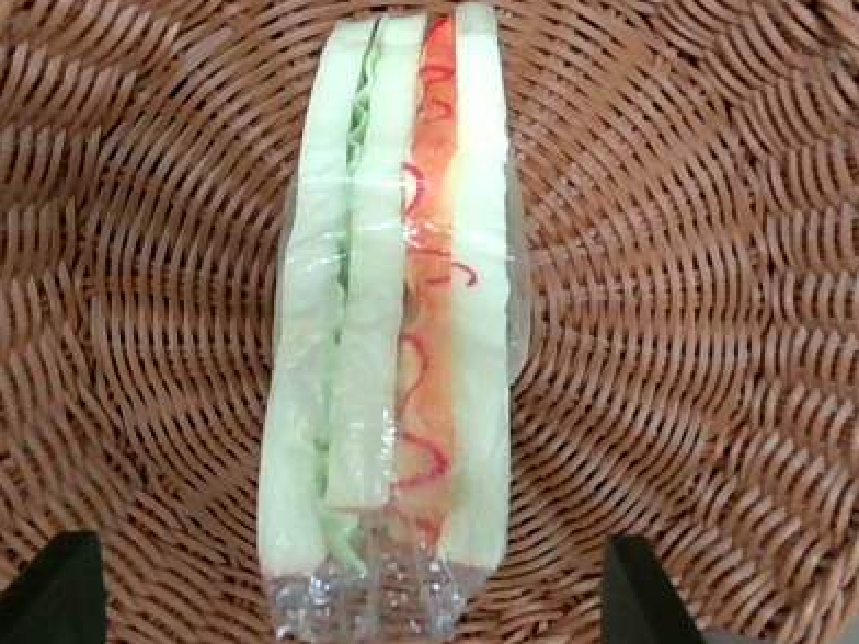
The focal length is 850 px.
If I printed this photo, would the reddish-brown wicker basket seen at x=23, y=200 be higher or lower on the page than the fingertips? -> higher
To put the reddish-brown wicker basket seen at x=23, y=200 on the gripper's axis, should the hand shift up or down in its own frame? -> up
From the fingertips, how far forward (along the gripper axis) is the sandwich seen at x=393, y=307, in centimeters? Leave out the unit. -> 2.2
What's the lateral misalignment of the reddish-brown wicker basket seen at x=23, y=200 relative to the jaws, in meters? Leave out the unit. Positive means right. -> -0.103
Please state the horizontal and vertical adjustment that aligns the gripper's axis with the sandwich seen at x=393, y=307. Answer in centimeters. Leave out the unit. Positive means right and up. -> [0.6, 4.3]
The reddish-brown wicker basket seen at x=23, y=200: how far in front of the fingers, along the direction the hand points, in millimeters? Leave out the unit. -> 94
